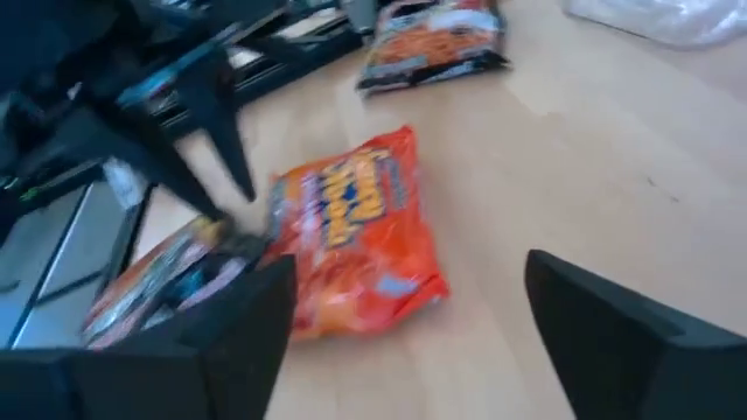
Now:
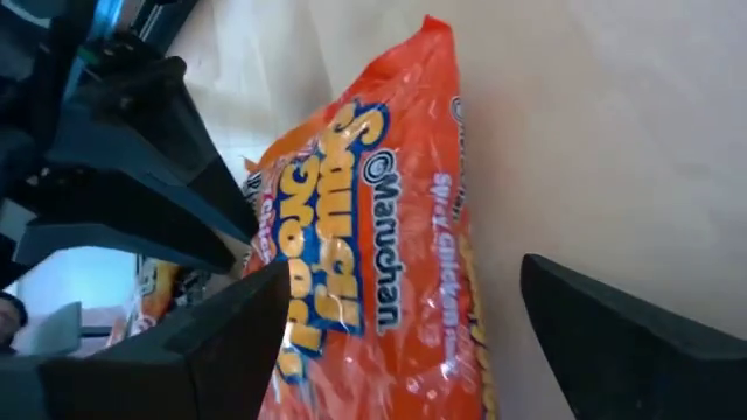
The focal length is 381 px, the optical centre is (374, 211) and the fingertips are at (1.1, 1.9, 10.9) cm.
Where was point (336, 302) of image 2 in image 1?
[367, 211]
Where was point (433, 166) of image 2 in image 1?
[412, 167]
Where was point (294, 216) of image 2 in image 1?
[334, 184]
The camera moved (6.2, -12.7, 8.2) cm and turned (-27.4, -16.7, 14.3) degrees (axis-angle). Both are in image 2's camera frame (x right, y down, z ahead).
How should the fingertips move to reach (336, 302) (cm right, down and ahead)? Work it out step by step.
Same point in image 1: (367, 211)
Lens distortion: small
With the camera's turn undone = (367, 211) rotated by (27.4, 16.7, -14.3) degrees = (463, -4)
Shift in y = -4 - 302 = -306 px
Pixels from centre = -4 - 211 = -215 px
Depth = (focal length * move down - pixels from centre * move ahead) / shift = (381 * (-12.7) - (-215) * 8.2) / (-306) = (-4838.7 - (-1763)) / (-306) = -3075.7 / (-306) = 10.1 cm
Right of the camera = (x - centre x) * depth / focal length = (336 - 374) * 10.1 / 381 = -1.0 cm
Down from the camera = (y - centre y) * depth / focal length = (302 - 211) * 10.1 / 381 = 2.4 cm
Offset = (right, down, depth) - fingertips = (-1.0, 2.4, 10.1) - (1.1, 1.9, 10.9) = (-2.1, 0.5, -0.8) cm
Is that point where the fingertips would close? maybe
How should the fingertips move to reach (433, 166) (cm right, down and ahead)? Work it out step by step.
Same point in image 1: (412, 167)
Lens distortion: small
With the camera's turn undone = (412, 167) rotated by (27.4, 16.7, -14.3) degrees = (510, -87)
Shift in y = -87 - 166 = -253 px
Pixels from centre = -87 - 211 = -298 px
Depth = (focal length * move down - pixels from centre * move ahead) / shift = (381 * (-12.7) - (-298) * 8.2) / (-253) = (-4838.7 - (-2443.6)) / (-253) = -2395.1 / (-253) = 9.5 cm
Right of the camera = (x - centre x) * depth / focal length = (433 - 374) * 9.5 / 381 = 1.5 cm
Down from the camera = (y - centre y) * depth / focal length = (166 - 211) * 9.5 / 381 = -1.1 cm
Offset = (right, down, depth) - fingertips = (1.5, -1.1, 9.5) - (1.1, 1.9, 10.9) = (0.4, -3.0, -1.4) cm
Is that point where the fingertips would close? no
